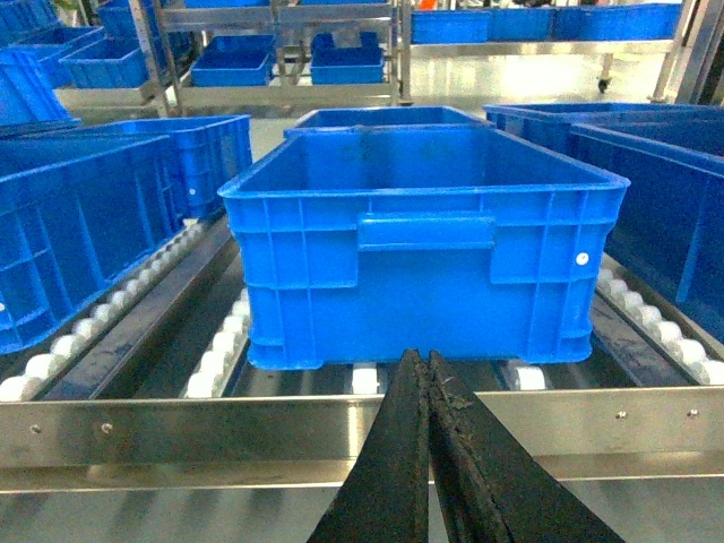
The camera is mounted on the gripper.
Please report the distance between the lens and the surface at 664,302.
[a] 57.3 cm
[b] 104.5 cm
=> [a] 57.3 cm
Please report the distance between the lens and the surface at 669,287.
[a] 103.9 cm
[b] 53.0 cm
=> [b] 53.0 cm
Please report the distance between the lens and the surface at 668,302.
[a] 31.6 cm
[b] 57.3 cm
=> [b] 57.3 cm
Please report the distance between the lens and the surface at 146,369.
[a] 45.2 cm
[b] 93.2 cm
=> [a] 45.2 cm
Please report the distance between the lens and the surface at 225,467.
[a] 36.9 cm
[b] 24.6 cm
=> [a] 36.9 cm
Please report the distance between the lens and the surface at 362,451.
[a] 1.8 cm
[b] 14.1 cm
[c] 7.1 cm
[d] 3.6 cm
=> [c] 7.1 cm
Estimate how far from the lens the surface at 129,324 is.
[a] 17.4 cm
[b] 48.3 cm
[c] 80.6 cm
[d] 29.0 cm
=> [b] 48.3 cm
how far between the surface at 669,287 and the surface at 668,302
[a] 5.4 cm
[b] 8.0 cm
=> [a] 5.4 cm
